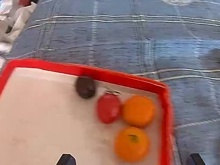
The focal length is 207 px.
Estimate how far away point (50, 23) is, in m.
0.317
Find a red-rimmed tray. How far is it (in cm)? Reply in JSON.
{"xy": [167, 118], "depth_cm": 21.8}
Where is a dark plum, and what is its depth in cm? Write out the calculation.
Location: (85, 87)
Edge pixels: (85, 76), (85, 99)
Size in pixels = 99 - 76 = 23 px
Real size ≈ 2.6 cm
Distance = focal length × real size / size in pixels = 207 × 2.6 / 23 = 23.4 cm
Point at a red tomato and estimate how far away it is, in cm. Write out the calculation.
Location: (108, 108)
Edge pixels: (107, 124), (110, 93)
Size in pixels = √((110 - 107)² + (124 - 93)²) = 31 px
Real size ≈ 3.3 cm
Distance = focal length × real size / size in pixels = 207 × 3.3 / 31 = 22.0 cm
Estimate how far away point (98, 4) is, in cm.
35.7
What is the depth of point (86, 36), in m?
0.310
